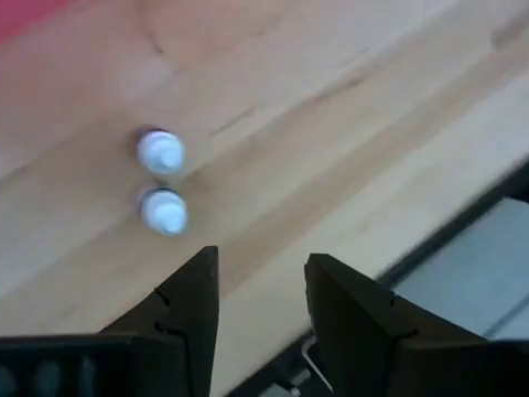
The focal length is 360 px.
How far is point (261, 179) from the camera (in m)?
0.21
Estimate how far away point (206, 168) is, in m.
0.20
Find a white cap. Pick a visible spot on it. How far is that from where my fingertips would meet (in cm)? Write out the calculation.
Where the fingertips would meet: pixel (267, 263), depth: about 11.0 cm
White cap: pixel (161, 148), depth: about 14.4 cm
Forward = object depth - fingertip depth = 14.4 - 11.0 = 3.4 cm
Right of the fingertips: about -4.0 cm
Down from the fingertips: about -4.0 cm
Distance = sqrt(forward^2 + right^2 + down^2) = sqrt(3.4^2 + (-4.0)^2 + (-4.0)^2) = 6.6 cm
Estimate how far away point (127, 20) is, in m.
0.16
